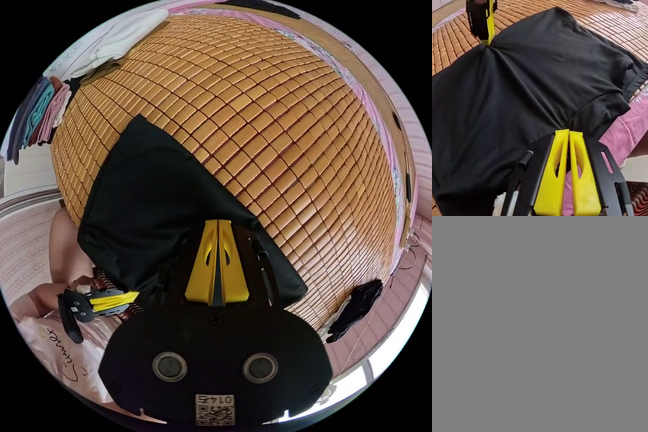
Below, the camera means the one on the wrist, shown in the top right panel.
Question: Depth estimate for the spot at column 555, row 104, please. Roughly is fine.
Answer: 25 centimetres

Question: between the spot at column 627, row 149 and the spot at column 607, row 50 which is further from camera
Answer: The spot at column 607, row 50

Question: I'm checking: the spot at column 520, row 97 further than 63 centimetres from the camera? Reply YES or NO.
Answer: NO

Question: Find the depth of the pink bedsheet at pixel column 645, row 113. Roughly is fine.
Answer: 26 centimetres

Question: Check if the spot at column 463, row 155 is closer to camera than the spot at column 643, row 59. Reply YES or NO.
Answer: YES

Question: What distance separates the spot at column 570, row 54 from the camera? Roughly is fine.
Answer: 31 centimetres

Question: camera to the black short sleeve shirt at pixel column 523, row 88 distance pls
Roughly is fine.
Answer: 27 centimetres

